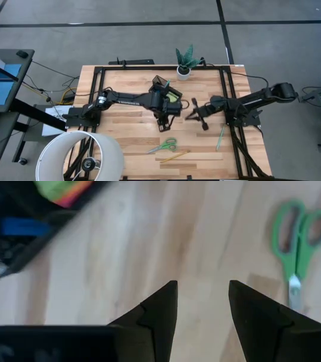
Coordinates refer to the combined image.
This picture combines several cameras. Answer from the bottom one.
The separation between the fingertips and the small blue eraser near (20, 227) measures 24.5 cm.
